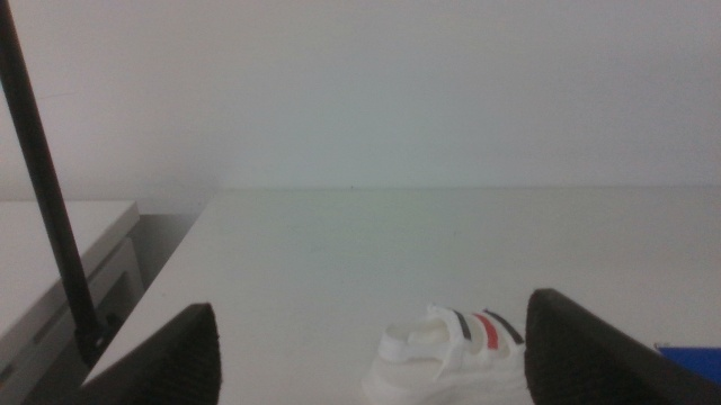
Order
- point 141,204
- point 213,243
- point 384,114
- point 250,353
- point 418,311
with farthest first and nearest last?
point 141,204, point 384,114, point 213,243, point 418,311, point 250,353

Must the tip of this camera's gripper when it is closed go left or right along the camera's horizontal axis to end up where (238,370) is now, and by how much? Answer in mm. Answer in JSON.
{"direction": "left", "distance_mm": 94}

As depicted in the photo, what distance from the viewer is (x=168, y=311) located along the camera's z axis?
44.7cm

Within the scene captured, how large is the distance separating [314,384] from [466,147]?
385mm

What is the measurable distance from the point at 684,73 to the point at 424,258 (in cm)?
38.4

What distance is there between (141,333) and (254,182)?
295 mm

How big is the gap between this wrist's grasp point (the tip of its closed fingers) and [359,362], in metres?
0.28

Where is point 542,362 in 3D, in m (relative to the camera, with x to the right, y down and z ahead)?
(0.039, 0.035, 0.111)

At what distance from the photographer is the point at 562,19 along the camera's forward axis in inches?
22.74

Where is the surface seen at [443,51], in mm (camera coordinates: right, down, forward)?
(97, -177, 597)

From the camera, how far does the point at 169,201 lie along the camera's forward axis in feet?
2.29

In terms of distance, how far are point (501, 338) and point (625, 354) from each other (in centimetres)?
27.7

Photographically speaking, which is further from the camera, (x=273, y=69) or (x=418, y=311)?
(x=273, y=69)

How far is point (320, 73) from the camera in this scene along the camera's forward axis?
615mm

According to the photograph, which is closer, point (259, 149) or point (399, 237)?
point (399, 237)

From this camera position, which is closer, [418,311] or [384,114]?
[418,311]

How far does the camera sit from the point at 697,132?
2.065 feet

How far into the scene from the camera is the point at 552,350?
10.5 cm

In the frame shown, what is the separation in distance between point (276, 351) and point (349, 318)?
6.9 cm

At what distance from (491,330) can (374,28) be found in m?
0.38

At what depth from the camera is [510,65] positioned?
0.60m

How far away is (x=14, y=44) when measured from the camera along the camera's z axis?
15.86 inches

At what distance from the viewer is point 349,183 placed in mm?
675

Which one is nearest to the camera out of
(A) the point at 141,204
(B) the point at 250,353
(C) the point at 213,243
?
(B) the point at 250,353

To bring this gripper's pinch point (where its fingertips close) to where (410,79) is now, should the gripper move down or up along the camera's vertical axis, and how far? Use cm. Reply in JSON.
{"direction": "up", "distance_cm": 18.0}

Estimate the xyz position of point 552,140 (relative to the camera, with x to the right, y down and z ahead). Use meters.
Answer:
(0.240, -0.079, 0.640)

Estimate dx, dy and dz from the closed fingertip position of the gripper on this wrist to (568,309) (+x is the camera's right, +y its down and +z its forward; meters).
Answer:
(0.038, -0.009, -0.016)
